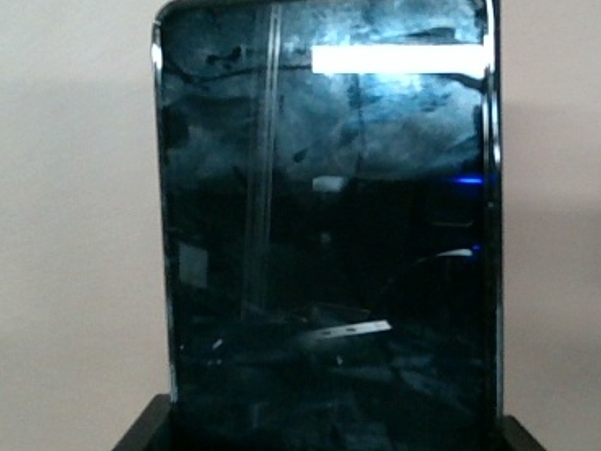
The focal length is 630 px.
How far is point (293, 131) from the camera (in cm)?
12.9
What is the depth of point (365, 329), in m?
0.131
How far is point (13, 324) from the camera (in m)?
0.240
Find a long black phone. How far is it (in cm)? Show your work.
Location: (329, 114)
Opposite edges: (167, 284), (499, 279)
Size in pixels = sqrt((499 - 167)^2 + (284 - 279)^2) = 332 px
Physical size ≈ 7.1 cm
Depth = focal length * physical size / size in pixels = 630 * 7.1 / 332 = 13.5 cm
